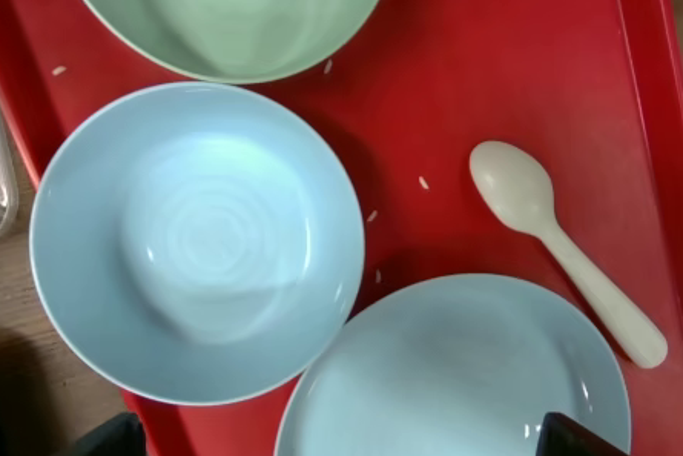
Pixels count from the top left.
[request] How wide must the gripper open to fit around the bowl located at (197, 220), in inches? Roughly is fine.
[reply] approx. 5 inches
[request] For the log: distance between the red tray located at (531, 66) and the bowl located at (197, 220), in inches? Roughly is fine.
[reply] approx. 7 inches
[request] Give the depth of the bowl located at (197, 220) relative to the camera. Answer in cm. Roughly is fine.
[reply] approx. 22 centimeters
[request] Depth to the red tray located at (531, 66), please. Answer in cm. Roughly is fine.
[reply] approx. 24 centimeters
